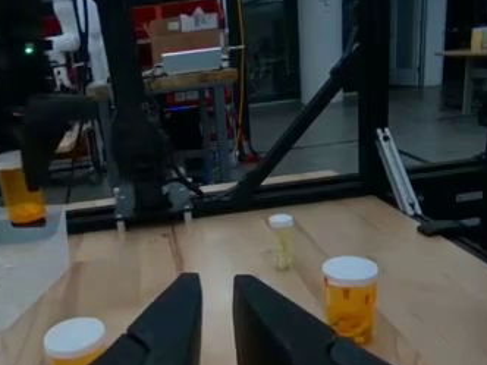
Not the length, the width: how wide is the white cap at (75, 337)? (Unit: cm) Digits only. 4.5
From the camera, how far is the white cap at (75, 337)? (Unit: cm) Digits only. 34.7
